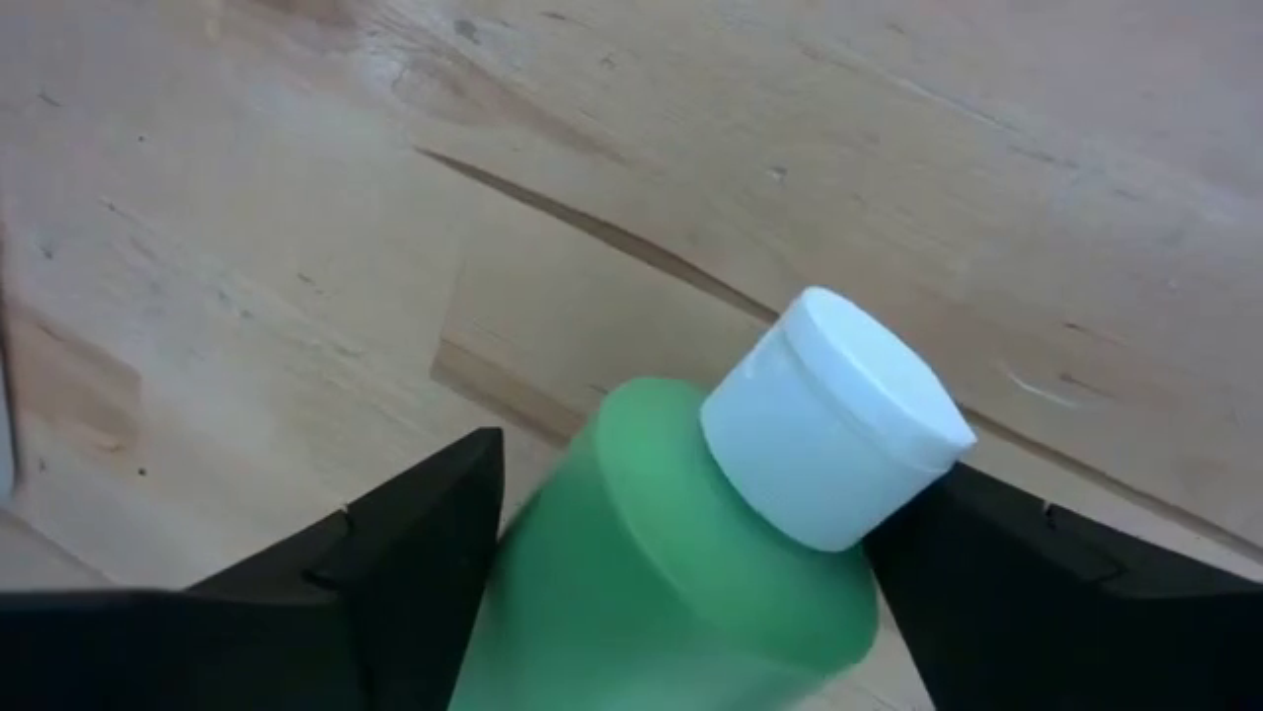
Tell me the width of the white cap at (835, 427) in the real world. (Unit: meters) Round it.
0.03
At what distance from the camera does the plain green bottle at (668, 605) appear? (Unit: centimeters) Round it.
7
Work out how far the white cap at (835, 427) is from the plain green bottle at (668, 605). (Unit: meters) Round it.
0.03
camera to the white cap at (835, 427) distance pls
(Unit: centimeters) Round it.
8
